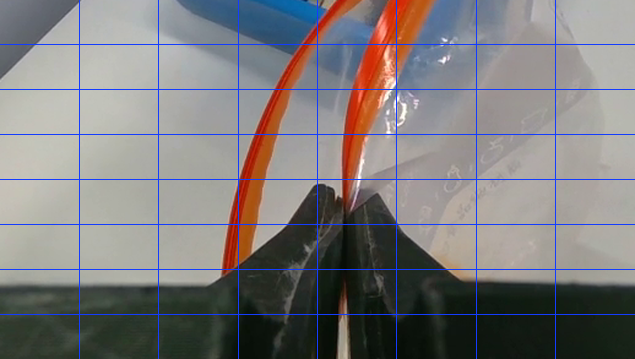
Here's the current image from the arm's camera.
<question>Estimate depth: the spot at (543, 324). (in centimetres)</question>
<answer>Depth: 3.3 centimeters.</answer>
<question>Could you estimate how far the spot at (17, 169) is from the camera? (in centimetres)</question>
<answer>Somewhere near 59.5 centimeters.</answer>
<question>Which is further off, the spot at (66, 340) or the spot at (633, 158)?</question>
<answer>The farther one is the spot at (633, 158).</answer>
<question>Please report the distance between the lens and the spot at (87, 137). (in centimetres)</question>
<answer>Depth: 58.9 centimeters.</answer>
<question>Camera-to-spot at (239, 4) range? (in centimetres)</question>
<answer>Roughly 51.3 centimeters from the viewpoint.</answer>
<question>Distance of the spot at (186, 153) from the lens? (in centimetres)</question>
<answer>54.0 centimeters, roughly.</answer>
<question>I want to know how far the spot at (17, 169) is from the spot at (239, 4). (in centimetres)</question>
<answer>Around 30.7 centimeters, point to point.</answer>
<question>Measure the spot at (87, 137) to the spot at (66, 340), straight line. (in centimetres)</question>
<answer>Somewhere around 60.4 centimeters.</answer>
